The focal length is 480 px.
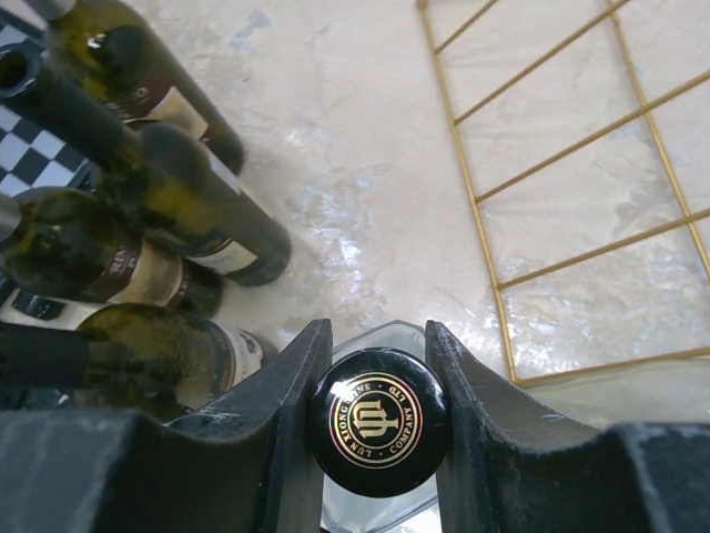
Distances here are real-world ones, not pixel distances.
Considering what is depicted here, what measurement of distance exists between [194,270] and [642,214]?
0.414 metres

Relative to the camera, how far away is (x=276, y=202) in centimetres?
50.7

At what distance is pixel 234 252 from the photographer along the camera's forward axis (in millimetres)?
390

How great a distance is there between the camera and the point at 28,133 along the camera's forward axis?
1.836 ft

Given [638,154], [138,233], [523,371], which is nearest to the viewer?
[138,233]

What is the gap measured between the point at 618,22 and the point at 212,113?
42.4 centimetres

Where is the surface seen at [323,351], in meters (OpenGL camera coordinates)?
(-0.008, -0.022, -0.125)

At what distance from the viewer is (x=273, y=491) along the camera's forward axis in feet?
0.238

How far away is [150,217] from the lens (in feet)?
1.015

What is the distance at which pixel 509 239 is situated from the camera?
45.4 centimetres

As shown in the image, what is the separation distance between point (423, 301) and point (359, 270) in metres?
0.069

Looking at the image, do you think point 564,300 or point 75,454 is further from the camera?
point 564,300

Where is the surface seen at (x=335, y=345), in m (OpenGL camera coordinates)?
(-0.018, -0.075, -0.459)

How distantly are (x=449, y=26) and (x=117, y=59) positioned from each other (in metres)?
0.346

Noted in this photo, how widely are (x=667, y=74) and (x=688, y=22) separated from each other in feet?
0.218

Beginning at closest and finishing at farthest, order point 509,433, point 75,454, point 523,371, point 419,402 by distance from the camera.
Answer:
point 75,454, point 509,433, point 419,402, point 523,371

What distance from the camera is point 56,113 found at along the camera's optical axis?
234 millimetres

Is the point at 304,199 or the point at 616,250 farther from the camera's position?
the point at 304,199

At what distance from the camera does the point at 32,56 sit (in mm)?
220

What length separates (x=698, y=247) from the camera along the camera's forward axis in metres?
0.417

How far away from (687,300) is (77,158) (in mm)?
629

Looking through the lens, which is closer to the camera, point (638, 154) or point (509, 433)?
point (509, 433)

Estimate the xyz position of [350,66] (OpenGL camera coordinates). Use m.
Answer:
(-0.005, 0.220, -0.534)
